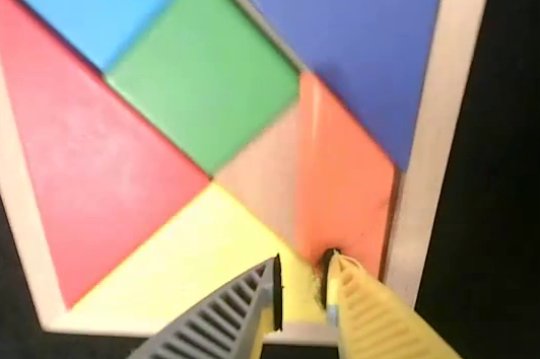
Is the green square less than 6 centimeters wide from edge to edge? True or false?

true

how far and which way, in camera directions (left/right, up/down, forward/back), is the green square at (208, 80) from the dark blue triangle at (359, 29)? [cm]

left 3.6 centimeters; down 1.0 centimeters; forward 0.6 centimeters

